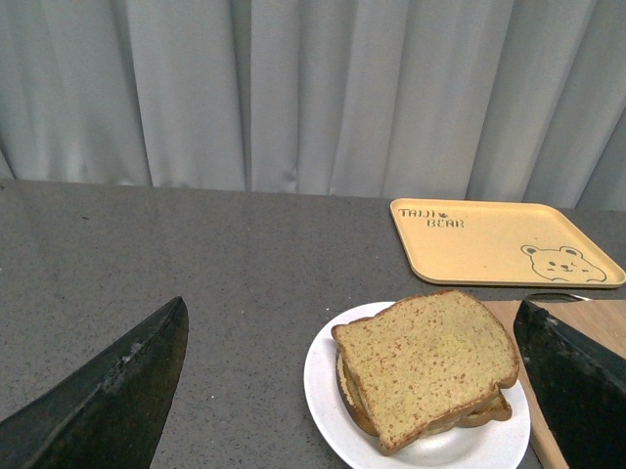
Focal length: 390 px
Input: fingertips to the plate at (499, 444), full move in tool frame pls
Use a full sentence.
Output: The move that takes the tool tip to the plate at (499, 444), in its own frame, is 0.143 m to the right, 0.236 m down and 0.111 m forward.
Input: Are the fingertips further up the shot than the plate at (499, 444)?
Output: Yes.
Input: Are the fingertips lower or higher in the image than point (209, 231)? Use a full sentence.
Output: The fingertips are lower in the image.
